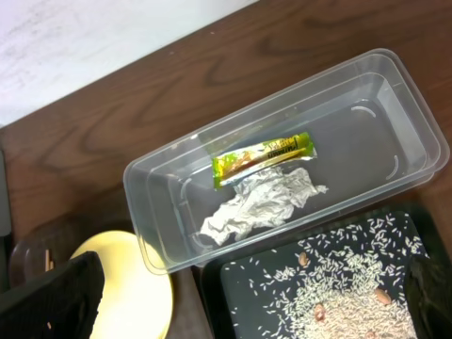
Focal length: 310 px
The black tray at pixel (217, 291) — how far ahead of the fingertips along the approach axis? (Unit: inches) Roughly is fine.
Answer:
9 in.
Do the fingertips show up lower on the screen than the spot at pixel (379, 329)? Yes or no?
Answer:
No.
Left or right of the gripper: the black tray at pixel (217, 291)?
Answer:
Left.
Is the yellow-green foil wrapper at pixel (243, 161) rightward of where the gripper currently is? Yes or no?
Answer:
No.
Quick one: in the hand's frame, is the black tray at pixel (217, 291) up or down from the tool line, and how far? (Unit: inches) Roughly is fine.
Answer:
9 in down.
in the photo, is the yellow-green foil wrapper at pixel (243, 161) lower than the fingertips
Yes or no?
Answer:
No.
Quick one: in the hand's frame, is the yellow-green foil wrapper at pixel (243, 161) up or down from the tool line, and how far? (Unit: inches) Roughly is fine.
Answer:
3 in down.
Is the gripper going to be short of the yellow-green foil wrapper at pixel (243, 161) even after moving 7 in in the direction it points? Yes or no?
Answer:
Yes.
